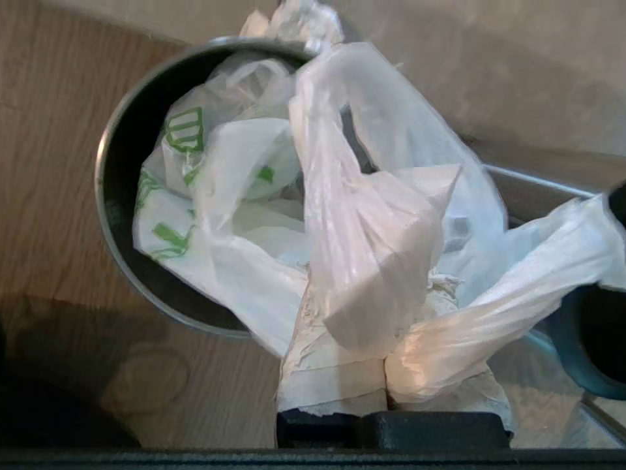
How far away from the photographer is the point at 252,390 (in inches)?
25.45

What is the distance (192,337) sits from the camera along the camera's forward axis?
2.025 feet

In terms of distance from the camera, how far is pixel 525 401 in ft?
2.422

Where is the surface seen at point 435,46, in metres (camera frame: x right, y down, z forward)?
(0.175, -0.269, 0.591)

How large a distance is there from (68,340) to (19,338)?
60mm

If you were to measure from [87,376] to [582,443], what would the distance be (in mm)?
877

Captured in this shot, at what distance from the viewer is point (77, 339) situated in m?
0.592

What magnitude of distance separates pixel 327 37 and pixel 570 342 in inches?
17.38

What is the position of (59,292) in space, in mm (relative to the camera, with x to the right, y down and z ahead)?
(-340, 77, 577)

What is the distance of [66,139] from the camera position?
54.3 cm

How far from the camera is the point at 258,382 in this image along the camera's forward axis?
25.47 inches

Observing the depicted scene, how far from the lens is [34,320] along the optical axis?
57.9 cm

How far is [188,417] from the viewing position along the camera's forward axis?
0.641 metres

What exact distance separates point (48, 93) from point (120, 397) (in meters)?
0.423

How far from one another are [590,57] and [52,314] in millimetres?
875

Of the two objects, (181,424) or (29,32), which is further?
(181,424)

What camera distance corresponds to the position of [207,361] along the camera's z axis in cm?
62.7

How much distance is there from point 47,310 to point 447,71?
649mm

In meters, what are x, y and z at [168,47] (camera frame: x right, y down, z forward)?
(-0.182, -0.238, 0.540)
